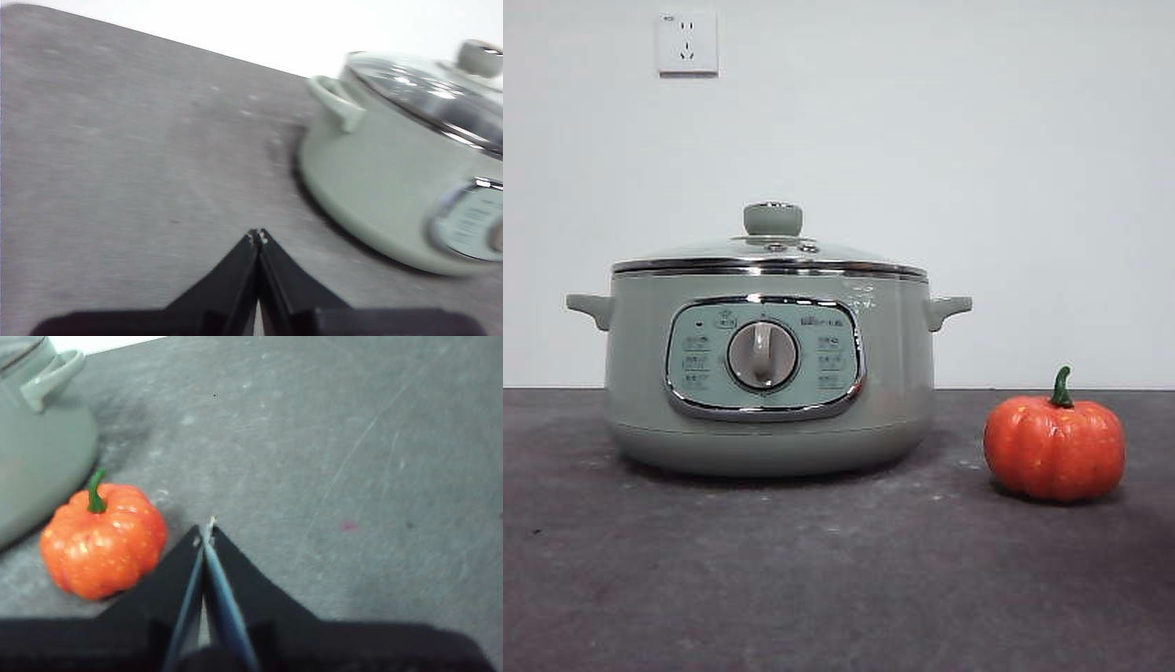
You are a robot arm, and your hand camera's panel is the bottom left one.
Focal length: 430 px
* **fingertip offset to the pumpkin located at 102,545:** 6 cm left, then 8 cm down, then 12 cm forward
